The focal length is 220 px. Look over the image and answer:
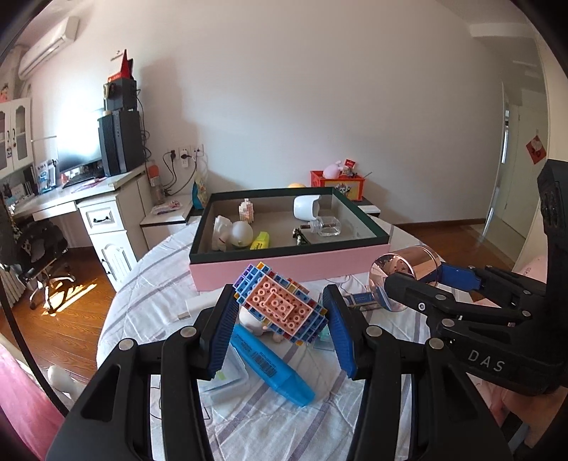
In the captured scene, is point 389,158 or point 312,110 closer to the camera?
point 312,110

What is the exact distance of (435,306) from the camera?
0.097 m

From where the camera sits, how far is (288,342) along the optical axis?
21.3cm

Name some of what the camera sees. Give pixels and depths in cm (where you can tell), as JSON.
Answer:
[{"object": "brown wooden floor", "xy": [67, 294]}, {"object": "plain white wall", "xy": [302, 89], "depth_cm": 123.4}, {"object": "brick model", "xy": [280, 309], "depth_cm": 8.4}]

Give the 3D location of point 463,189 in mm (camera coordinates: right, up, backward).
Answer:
(2130, 502, -1817)

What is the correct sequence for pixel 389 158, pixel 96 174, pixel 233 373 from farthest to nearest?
pixel 389 158
pixel 96 174
pixel 233 373

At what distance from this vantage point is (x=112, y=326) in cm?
20.5

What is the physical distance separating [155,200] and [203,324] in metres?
1.468

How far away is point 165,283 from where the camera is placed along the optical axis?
28.7 cm

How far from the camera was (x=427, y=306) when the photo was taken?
0.335ft

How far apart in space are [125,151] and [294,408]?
134.9 centimetres

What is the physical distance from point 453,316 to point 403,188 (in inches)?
77.25

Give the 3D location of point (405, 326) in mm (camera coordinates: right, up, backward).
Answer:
(155, -113, -216)

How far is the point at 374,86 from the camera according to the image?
1.263 m

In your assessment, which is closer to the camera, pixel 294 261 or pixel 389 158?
pixel 294 261

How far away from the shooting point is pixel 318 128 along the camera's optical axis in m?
1.380

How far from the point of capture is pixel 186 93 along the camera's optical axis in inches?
44.18

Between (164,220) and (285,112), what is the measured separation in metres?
1.026
